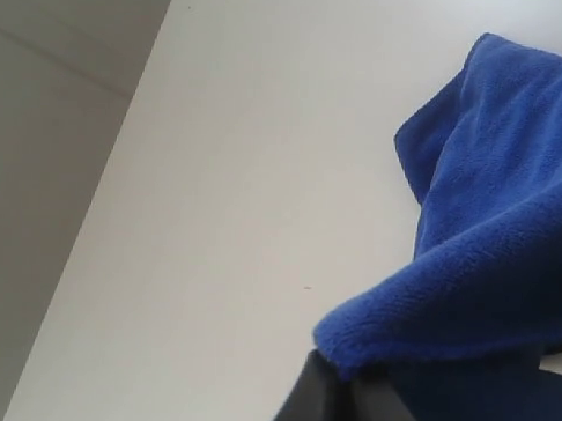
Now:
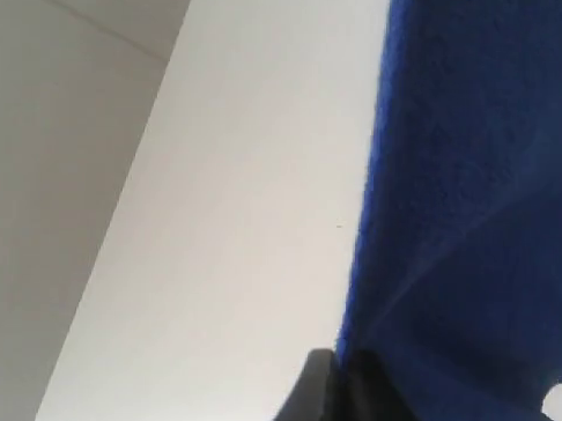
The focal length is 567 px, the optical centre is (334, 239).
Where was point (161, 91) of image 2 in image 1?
[125, 138]
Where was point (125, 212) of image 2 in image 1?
[82, 267]
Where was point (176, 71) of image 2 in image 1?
[141, 117]
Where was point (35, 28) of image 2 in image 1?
out of view
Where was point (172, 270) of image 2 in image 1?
[130, 333]
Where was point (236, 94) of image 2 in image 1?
[203, 143]
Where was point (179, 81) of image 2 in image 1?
[144, 128]
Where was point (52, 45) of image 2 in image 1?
[12, 88]
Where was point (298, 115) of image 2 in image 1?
[268, 167]
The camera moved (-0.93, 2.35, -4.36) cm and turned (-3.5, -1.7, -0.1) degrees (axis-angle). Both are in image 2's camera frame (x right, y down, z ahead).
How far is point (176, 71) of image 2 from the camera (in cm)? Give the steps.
Match in image 1: (141, 117)
Lens distortion: small
Corrected for the turn = (141, 117) rotated by (3.5, 1.7, 0.1) degrees = (157, 81)
Parallax in x = 157 - 176 = -19 px
Pixels from centre = 157 - 334 = -177 px
Depth = (focal length × move right - pixels from centre × move ahead) / parallax = (567 × (-0.93) - (-177) × (-4.36)) / (-19) = (-527.31 - 771.72) / (-19) = -1299.03 / (-19) = 68.4 cm
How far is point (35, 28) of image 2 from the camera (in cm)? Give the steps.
Match in image 1: out of view, so can't triangulate
Depth by eye ≈ 78.3 cm
